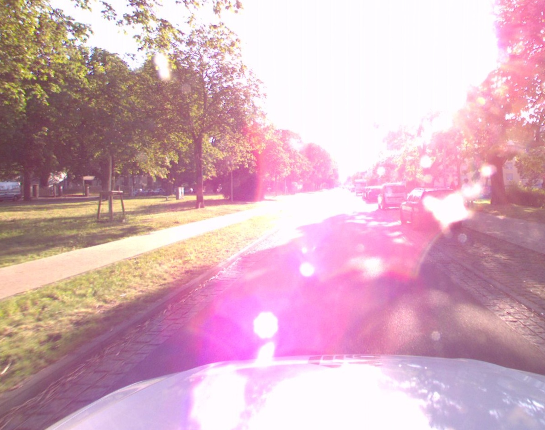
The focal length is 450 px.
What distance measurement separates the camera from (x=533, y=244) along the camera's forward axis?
1023 cm

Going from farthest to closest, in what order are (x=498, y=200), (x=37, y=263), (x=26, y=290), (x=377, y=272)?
(x=498, y=200), (x=37, y=263), (x=377, y=272), (x=26, y=290)

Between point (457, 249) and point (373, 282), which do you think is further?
point (457, 249)

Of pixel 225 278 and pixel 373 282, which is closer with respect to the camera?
pixel 373 282

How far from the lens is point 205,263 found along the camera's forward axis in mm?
9463

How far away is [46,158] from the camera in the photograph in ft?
157

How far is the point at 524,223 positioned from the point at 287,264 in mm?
10358

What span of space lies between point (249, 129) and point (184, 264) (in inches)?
636

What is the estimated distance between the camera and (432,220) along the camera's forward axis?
1439cm

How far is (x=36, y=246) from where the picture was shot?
11.3 m

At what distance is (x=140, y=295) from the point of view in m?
6.68

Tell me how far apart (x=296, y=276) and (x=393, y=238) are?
6.34 m

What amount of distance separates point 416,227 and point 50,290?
11.6 meters

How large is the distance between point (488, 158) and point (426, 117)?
17.0 metres

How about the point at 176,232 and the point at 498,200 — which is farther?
the point at 498,200

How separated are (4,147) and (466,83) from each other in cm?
3473

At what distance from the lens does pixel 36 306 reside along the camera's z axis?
616 centimetres

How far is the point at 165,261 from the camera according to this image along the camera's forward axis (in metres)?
9.53

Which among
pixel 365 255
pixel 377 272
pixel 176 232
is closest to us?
pixel 377 272

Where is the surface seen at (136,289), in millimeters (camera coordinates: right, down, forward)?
(-1952, 1074, 7143)

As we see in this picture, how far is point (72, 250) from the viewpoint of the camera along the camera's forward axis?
1114 cm

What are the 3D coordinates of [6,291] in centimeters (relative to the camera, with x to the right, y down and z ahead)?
(-361, 102, 693)

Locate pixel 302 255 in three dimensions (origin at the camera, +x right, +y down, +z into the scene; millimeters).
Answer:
(774, 915, 10447)
